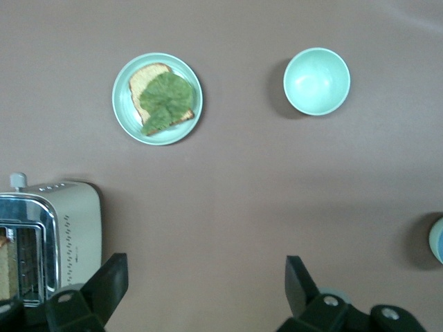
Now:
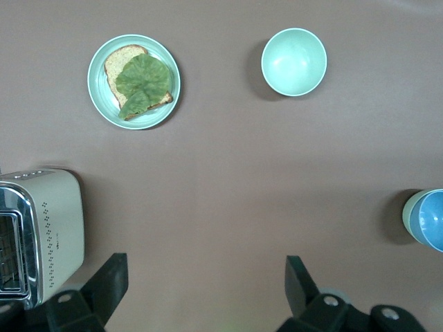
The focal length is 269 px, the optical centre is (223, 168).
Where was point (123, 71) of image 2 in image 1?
[147, 88]
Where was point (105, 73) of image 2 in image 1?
[129, 90]
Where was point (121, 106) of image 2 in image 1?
[144, 122]
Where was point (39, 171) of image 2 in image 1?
[62, 184]
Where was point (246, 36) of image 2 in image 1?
[268, 55]
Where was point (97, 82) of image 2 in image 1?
[122, 99]
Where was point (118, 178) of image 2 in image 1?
[137, 193]
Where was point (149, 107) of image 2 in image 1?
[170, 123]
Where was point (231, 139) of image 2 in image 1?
[251, 156]
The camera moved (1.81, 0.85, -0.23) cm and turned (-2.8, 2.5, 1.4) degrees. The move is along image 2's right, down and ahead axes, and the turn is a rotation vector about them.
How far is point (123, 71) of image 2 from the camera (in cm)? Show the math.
Same point in image 1: (147, 88)
Lens distortion: small
Without the rotation = (147, 88) rotated by (2.8, -2.5, -1.4) degrees = (131, 74)
Shift in x = 131 - 123 = 8 px, too small to triangulate
Depth by eye ~ 56.9 cm
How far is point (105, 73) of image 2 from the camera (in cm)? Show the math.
Same point in image 1: (129, 90)
Lens distortion: small
Without the rotation = (129, 90) rotated by (2.8, -2.5, -1.4) degrees = (112, 77)
Shift in x = 112 - 105 = 7 px, too small to triangulate
Depth by eye ~ 58.1 cm
